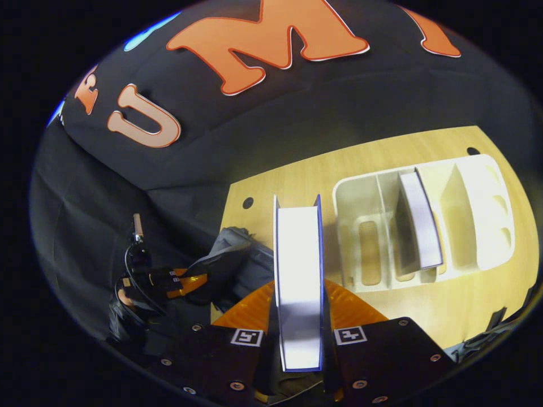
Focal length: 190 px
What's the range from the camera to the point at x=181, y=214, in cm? Around 95.9 centimeters
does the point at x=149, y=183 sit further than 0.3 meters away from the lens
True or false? True
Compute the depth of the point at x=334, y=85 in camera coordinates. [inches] Around 12.8 inches
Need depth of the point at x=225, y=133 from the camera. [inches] Around 20.6 inches
